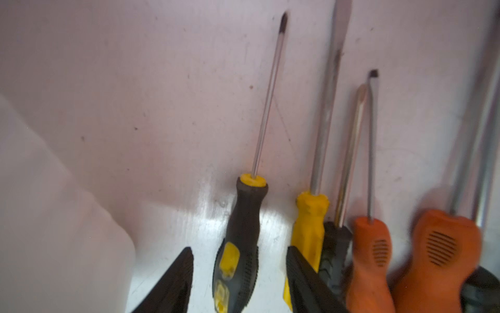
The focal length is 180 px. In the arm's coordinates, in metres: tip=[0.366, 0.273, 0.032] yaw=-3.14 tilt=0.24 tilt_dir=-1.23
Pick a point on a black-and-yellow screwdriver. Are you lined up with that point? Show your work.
Black-and-yellow screwdriver: at (242, 238)
Where the gripper would land: (244, 256)
Gap right in the image: about -0.001 m
Gap up in the image: about 0.011 m
Image right, in the arm's axes = (cos(yaw), sin(yaw)) = (cos(-3.14), sin(-3.14)) = (-1.000, -0.002)
Image up, in the arm's axes = (-sin(yaw), cos(yaw)) = (0.002, -1.000)
Move = gap right * image right + gap up * image up = -0.001 * (-1.000, -0.002) + 0.011 * (0.002, -1.000) = (0.001, -0.011) m
Target = tip + move = (0.366, 0.273) + (0.001, -0.011) = (0.367, 0.262) m
Distance to move = sqrt(0.001^2 + (-0.011)^2) = 0.011 m
Lined up (within 0.02 m)? 0.011 < 0.02, so yes
